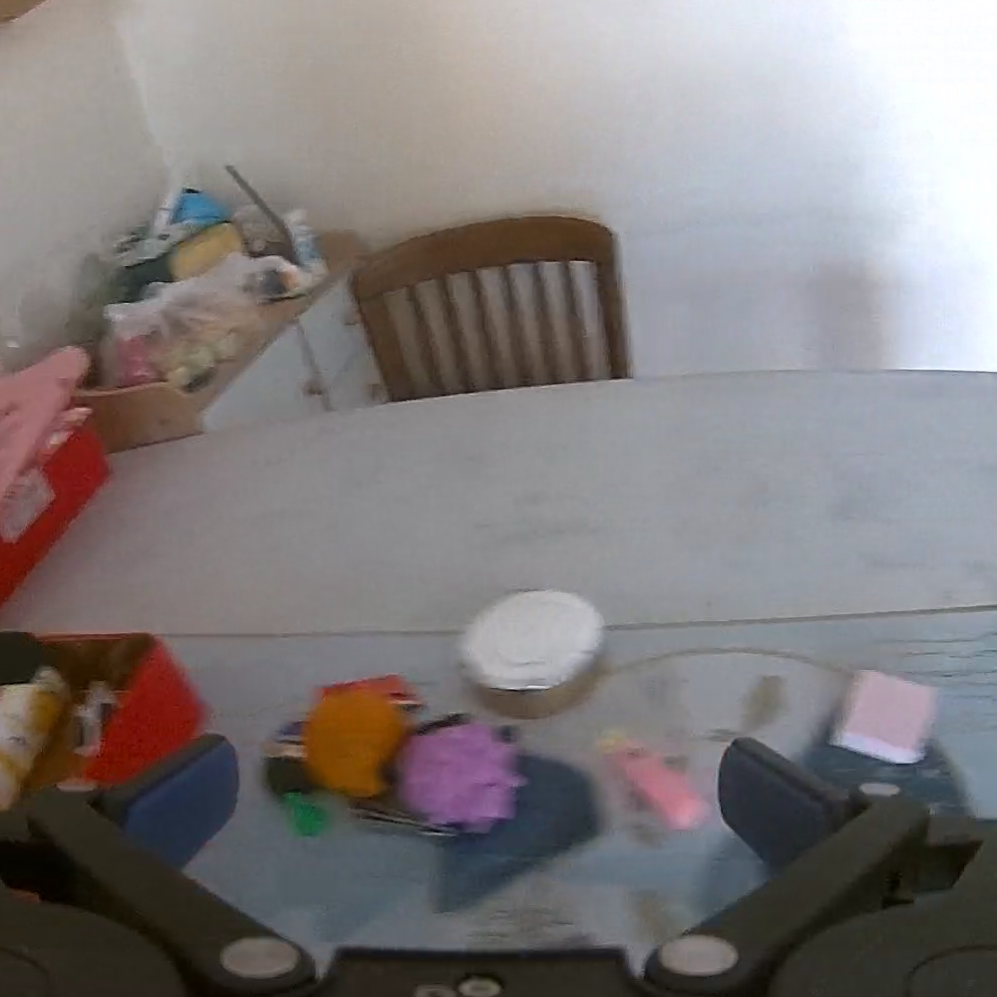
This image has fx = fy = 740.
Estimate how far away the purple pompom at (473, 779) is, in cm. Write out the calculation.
True span ~ 5.6 cm
Edges: (397, 757), (516, 792)
Span in the image = sqrt((516 - 397)**2 + (792 - 757)**2) = 124 px
Depth = focal length * true span / span in the image = 740 * 5.6 / 124 = 33.4 cm
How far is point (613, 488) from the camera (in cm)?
51.7
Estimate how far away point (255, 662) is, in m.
0.469
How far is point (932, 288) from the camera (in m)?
1.060
